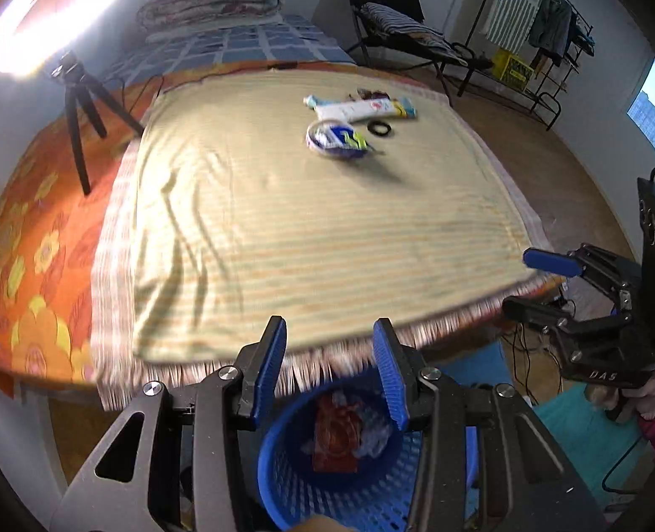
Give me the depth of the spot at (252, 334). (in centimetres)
about 19 centimetres
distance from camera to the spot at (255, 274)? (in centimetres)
about 22 centimetres
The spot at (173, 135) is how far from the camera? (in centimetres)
about 28 centimetres
